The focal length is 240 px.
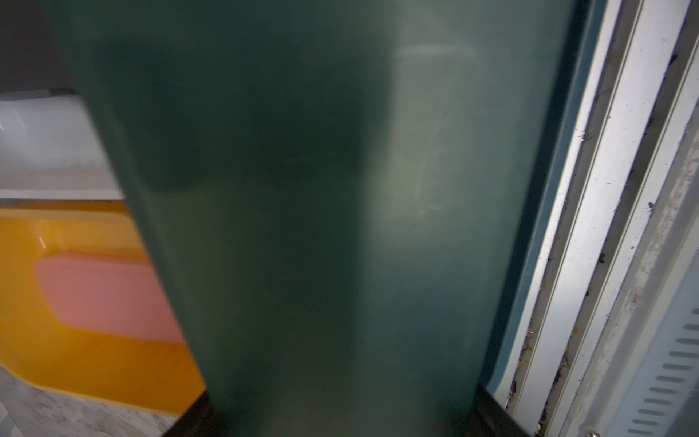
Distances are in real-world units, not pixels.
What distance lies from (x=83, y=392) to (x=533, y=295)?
388 millimetres

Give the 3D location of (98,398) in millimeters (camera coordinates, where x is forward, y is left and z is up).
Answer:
(215, 218, -141)

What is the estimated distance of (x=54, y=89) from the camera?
0.530 ft

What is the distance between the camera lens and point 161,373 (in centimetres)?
23.0

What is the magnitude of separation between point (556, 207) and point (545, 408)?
6.76 inches

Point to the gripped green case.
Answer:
(321, 208)

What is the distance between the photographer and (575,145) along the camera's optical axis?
150 millimetres

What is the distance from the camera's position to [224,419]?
59 mm

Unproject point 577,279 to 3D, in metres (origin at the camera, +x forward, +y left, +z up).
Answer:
(0.174, -0.165, -0.035)

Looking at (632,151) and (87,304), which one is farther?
(87,304)

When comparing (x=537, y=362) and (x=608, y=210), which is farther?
(x=537, y=362)

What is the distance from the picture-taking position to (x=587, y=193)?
0.156 meters

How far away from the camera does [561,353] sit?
19.4 cm

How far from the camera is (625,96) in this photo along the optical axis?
0.449 ft

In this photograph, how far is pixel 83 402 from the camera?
1.132 feet

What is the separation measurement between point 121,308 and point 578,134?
1.240 feet

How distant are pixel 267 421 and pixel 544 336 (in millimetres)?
221
